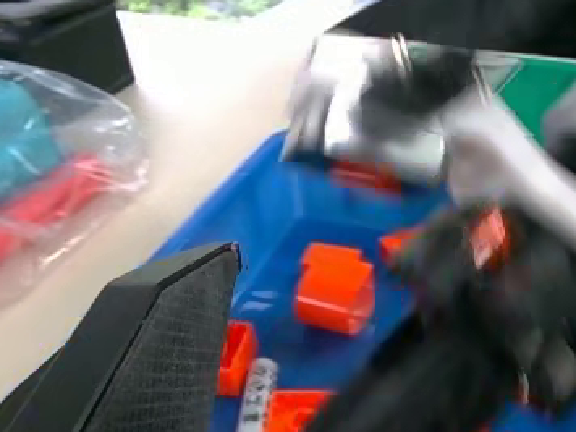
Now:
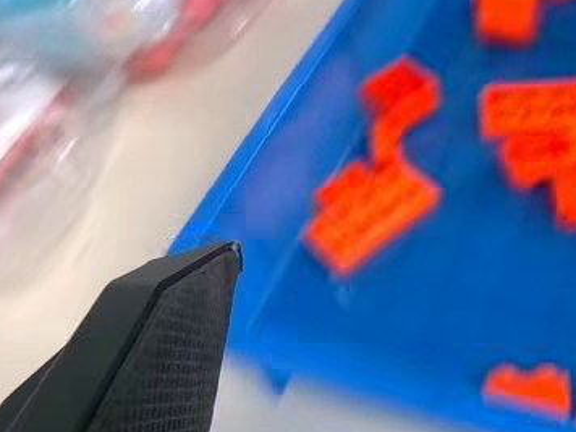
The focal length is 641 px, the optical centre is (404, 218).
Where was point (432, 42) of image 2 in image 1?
[249, 316]
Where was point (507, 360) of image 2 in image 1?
out of view
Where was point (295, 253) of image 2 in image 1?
out of view
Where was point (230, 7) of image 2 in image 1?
[24, 255]
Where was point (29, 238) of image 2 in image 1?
out of view
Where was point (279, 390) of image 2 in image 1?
out of view
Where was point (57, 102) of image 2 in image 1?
out of view
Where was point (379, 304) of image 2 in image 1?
out of view
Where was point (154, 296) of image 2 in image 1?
on the gripper
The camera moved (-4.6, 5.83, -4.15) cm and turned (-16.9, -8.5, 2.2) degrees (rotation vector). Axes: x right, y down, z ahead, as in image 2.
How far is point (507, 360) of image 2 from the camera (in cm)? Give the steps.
In image 1: out of view, so can't triangulate
Estimated depth ≈ 24.7 cm
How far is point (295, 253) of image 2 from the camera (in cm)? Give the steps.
In image 1: out of view, so can't triangulate
Estimated depth ≈ 29.2 cm
